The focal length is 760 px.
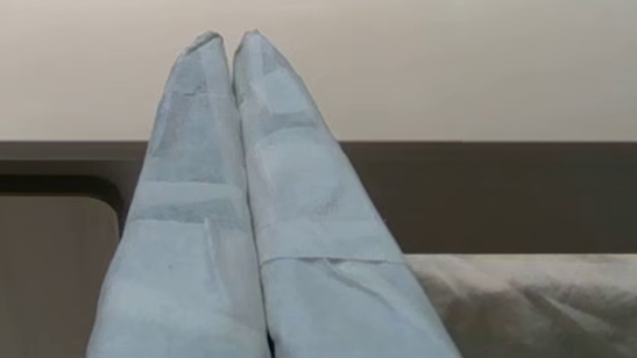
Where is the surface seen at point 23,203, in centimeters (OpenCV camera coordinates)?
(-15.6, 1.4, 38.7)

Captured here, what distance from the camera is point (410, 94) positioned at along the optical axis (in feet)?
1.404

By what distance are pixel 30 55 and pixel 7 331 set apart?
0.607 ft

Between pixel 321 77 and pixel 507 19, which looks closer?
pixel 321 77

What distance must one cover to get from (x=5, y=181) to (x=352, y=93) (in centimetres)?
19.3

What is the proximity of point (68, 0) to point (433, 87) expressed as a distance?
0.750 feet

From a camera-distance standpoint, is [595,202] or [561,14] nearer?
[595,202]

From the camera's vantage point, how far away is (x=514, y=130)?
0.417m

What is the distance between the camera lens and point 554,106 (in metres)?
0.436

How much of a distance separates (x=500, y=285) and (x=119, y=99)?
0.473 metres

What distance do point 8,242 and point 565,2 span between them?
0.375m

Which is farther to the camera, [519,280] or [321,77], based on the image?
[519,280]

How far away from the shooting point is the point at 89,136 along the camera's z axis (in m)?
0.372

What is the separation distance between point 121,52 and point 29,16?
0.230ft

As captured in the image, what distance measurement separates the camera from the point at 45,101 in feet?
1.265

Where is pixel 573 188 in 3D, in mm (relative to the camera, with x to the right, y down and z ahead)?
(133, 4, 442)

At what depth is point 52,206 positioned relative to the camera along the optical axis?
1.277ft

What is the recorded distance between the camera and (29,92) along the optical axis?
390mm

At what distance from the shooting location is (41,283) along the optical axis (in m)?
0.440

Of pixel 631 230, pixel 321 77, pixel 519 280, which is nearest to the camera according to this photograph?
pixel 321 77

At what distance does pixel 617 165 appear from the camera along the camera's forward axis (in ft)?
1.419

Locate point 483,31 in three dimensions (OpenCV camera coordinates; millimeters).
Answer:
(97, -90, 479)

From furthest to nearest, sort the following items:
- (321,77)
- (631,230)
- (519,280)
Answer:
(519,280) > (631,230) > (321,77)
